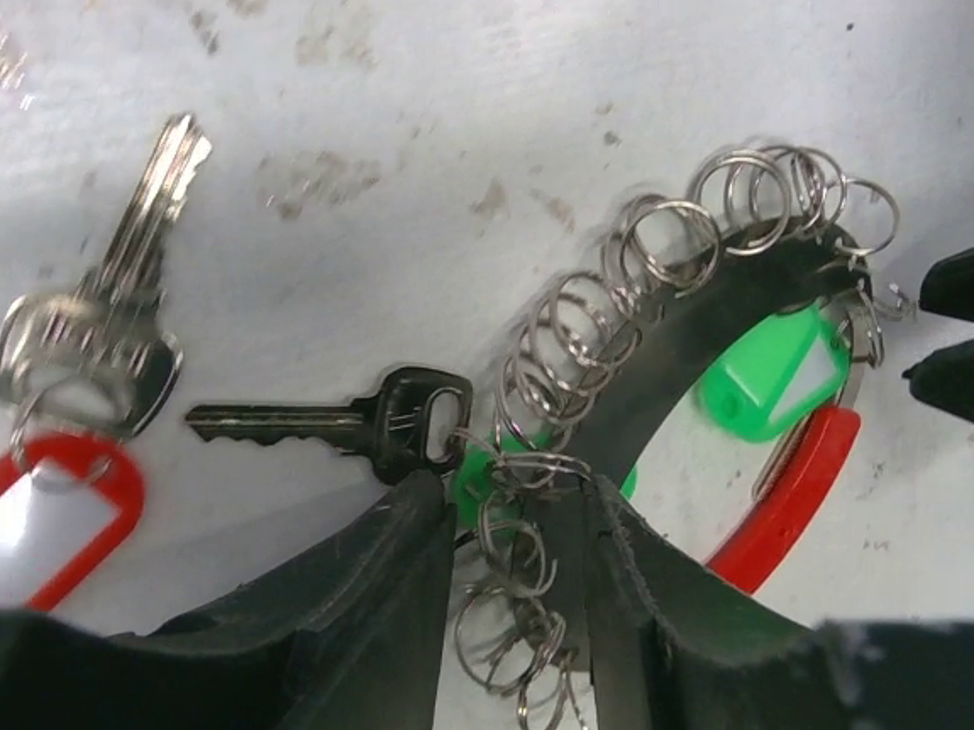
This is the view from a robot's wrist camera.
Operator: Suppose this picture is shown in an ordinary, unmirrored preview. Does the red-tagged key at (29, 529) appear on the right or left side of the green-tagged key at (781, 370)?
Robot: Left
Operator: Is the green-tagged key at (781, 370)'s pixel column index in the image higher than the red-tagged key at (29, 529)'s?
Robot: Yes
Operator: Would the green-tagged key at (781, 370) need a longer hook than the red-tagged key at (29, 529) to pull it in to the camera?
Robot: Yes
